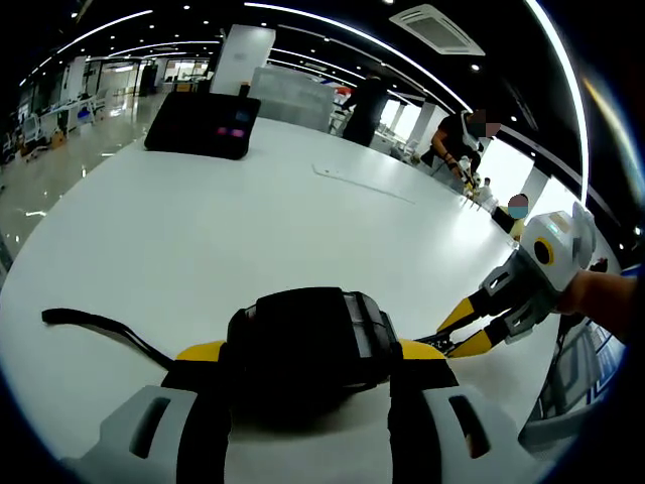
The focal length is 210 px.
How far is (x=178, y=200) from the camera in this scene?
234mm

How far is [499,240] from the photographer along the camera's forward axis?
787 mm

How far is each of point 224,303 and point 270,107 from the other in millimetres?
1093

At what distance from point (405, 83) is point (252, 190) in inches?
251.83

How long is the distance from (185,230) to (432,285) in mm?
328

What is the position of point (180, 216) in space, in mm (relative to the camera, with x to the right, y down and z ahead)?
(-160, -34, 214)

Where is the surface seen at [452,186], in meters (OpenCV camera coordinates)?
(0.989, -0.433, 1.295)

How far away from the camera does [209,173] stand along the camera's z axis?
307 millimetres

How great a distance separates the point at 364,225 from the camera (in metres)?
0.338

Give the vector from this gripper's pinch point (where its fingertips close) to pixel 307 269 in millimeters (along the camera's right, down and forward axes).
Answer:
(-13, -33, 105)

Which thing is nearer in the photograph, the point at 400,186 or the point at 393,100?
the point at 400,186

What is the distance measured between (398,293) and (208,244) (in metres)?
0.220

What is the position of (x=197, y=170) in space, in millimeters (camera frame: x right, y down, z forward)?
(-201, -125, 302)

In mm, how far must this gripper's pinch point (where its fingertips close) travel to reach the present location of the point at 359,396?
67

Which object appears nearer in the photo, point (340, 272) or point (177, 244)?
point (177, 244)

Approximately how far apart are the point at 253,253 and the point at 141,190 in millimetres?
204

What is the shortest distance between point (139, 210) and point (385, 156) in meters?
1.122

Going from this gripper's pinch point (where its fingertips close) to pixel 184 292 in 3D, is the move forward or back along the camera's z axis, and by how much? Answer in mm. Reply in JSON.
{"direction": "forward", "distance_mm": 35}

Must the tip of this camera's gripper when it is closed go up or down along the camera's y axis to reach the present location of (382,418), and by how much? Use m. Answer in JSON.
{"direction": "down", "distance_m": 0.076}

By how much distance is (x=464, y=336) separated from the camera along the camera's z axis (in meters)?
0.213

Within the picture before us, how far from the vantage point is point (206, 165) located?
1.070ft

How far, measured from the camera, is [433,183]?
3.522ft

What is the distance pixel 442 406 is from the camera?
47 millimetres

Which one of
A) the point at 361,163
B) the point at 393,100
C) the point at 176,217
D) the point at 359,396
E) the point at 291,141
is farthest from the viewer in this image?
the point at 393,100

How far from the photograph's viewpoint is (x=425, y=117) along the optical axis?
15.444 feet

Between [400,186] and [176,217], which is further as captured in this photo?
[400,186]

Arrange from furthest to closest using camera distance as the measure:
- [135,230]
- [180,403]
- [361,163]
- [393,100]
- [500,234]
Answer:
[393,100] > [500,234] > [361,163] > [135,230] > [180,403]
